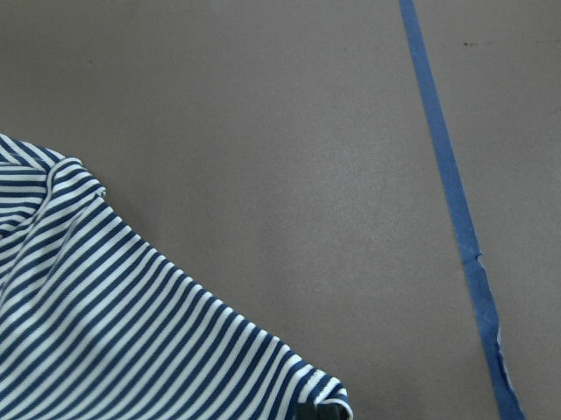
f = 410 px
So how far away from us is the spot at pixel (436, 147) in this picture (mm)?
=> 229 millimeters.
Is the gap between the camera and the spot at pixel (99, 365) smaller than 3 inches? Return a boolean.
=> False
